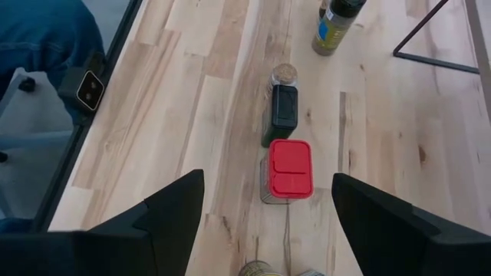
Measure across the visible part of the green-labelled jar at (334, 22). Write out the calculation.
Actual size ≈ 4.2 cm
Opposite edges: (323, 15), (347, 30)
Size in pixels = √((347 - 323)² + (30 - 15)²) = 28 px
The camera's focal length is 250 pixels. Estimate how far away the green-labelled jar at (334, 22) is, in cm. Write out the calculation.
Depth = focal length × actual size / size in pixels = 250 × 4.2 / 28 = 37.5 cm
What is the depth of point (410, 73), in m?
0.440
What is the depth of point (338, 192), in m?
0.101
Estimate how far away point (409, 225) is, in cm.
6.3
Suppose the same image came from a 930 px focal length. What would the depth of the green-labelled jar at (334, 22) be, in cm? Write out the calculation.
Depth = focal length × actual size / size in pixels = 930 × 4.2 / 28 = 139.5 cm
